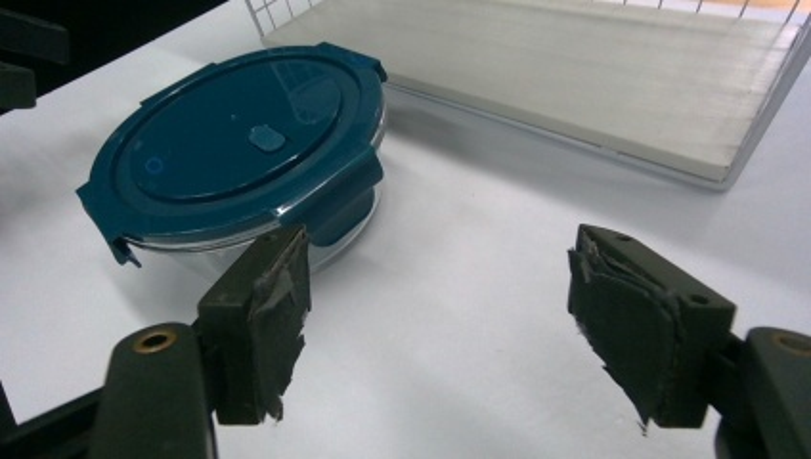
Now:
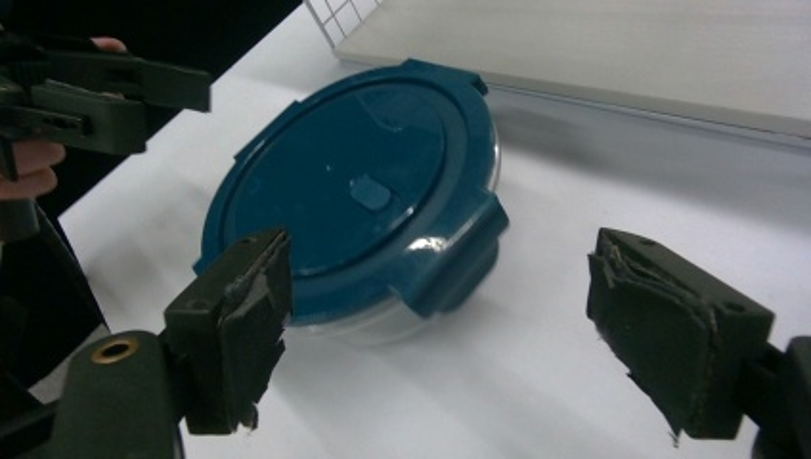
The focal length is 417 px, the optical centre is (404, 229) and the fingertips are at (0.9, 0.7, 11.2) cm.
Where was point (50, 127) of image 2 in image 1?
out of view
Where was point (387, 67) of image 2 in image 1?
[303, 46]
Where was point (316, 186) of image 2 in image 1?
[219, 130]
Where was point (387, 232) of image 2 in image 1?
[275, 168]
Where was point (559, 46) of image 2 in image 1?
[457, 63]
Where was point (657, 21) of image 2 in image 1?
[537, 56]
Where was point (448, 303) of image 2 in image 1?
[321, 235]
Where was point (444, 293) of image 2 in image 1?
[319, 224]
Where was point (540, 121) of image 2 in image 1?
[434, 121]
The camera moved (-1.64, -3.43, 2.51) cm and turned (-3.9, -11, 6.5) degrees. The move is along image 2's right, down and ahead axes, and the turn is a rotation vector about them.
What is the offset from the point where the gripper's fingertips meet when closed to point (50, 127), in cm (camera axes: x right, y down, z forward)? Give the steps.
Match in image 1: out of view, so can't triangulate
Depth ≈ 16.8 cm
Right of the camera = (x − centre x) × depth / focal length = (50 − 404) × 16.8 / 417 = -14.3 cm
Down from the camera = (y − centre y) × depth / focal length = (127 − 229) × 16.8 / 417 = -4.1 cm
From the fingertips = (right, down, depth) − fingertips = (-14.3, -4.1, 16.8) − (0.9, 0.7, 11.2) = (-15.2, -4.8, 5.6) cm
Between the fingers? no
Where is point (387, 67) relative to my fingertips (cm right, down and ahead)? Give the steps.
Match in image 1: (303, 46)
Lens distortion: small
With the camera's turn undone = (303, 46) rotated by (3.9, 11, -6.5) degrees = (362, 26)
Disparity in y = 26 − 67 = -41 px
Pixels from centre = 26 − 229 = -203 px
Depth = (focal length × move down − pixels from centre × move ahead) / disparity = (417 × (-3.43) − (-203) × 2.51) / (-41) = (-1430.31 − (-509.53)) / (-41) = -920.78 / (-41) = 22.5 cm
Right of the camera = (x − centre x) × depth / focal length = (387 − 404) × 22.5 / 417 = -0.9 cm
Down from the camera = (y − centre y) × depth / focal length = (67 − 229) × 22.5 / 417 = -8.7 cm
From the fingertips = (right, down, depth) − fingertips = (-0.9, -8.7, 22.5) − (0.9, 0.7, 11.2) = (-1.8, -9.4, 11.3) cm
Between the fingers? no
